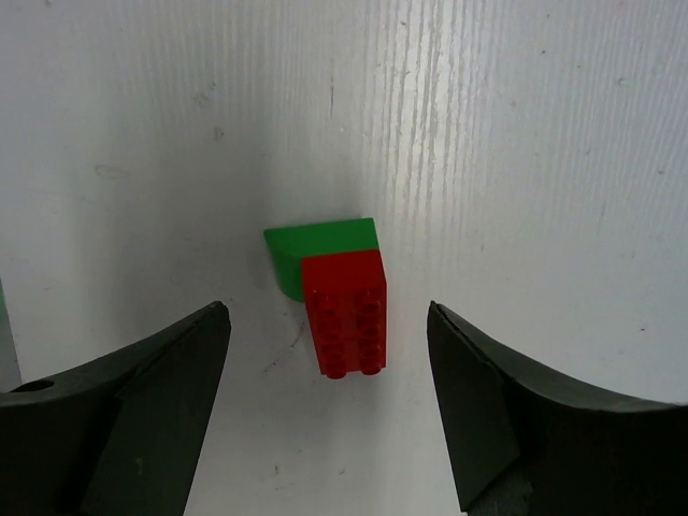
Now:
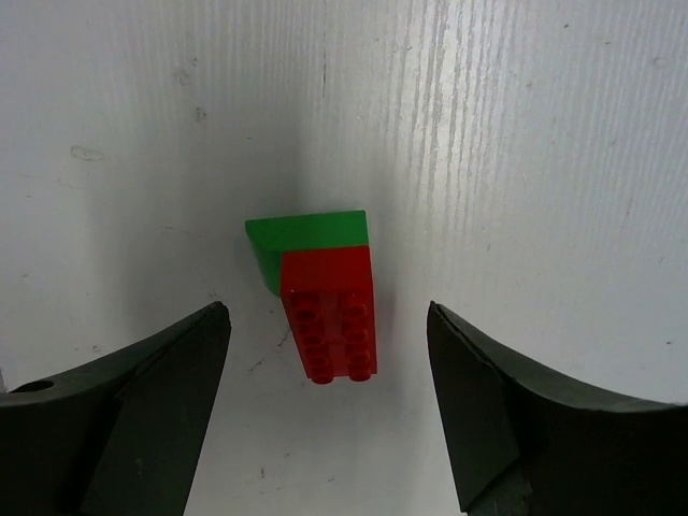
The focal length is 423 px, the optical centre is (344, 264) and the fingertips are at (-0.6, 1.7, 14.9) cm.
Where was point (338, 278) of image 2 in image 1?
[355, 279]
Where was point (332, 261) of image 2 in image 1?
[349, 264]
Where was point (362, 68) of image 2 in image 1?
[366, 90]
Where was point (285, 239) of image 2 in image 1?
[303, 245]
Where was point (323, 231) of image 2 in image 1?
[337, 237]
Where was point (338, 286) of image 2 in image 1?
[355, 286]
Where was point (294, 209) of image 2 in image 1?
[308, 218]
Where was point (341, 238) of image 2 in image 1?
[354, 243]
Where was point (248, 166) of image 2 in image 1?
[264, 179]
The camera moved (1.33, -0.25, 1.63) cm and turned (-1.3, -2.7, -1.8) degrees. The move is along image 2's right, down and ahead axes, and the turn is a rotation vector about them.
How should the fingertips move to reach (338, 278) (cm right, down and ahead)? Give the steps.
Match in image 1: (355, 279)
Lens distortion: small
Corrected for the turn = (355, 279) rotated by (1.3, 2.7, 1.8) degrees = (375, 270)
Disparity in x = 375 - 338 = 37 px
Pixels from centre = 375 - 344 = 31 px
Depth = (focal length * move right - pixels from centre * move ahead) / disparity = (423 * 1.33 - 31 * 1.63) / 37 = (562.59 - 50.53) / 37 = 512.06 / 37 = 13.8 cm
Right of the camera = (x - centre x) * depth / focal length = (338 - 344) * 13.8 / 423 = -0.2 cm
Down from the camera = (y - centre y) * depth / focal length = (278 - 264) * 13.8 / 423 = 0.5 cm
Offset = (right, down, depth) - fingertips = (-0.2, 0.5, 13.8) - (-0.6, 1.7, 14.9) = (0.4, -1.2, -1.1) cm
Is that point where the fingertips would close? maybe
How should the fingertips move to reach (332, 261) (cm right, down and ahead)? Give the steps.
Match in image 1: (349, 264)
Lens distortion: small
Corrected for the turn = (349, 264) rotated by (1.3, 2.7, 1.8) degrees = (369, 255)
Disparity in x = 369 - 332 = 37 px
Pixels from centre = 369 - 344 = 25 px
Depth = (focal length * move right - pixels from centre * move ahead) / disparity = (423 * 1.33 - 25 * 1.63) / 37 = (562.59 - 40.75) / 37 = 521.84 / 37 = 14.1 cm
Right of the camera = (x - centre x) * depth / focal length = (332 - 344) * 14.1 / 423 = -0.4 cm
Down from the camera = (y - centre y) * depth / focal length = (261 - 264) * 14.1 / 423 = -0.1 cm
Offset = (right, down, depth) - fingertips = (-0.4, -0.1, 14.1) - (-0.6, 1.7, 14.9) = (0.2, -1.8, -0.8) cm
Is that point where the fingertips would close? maybe
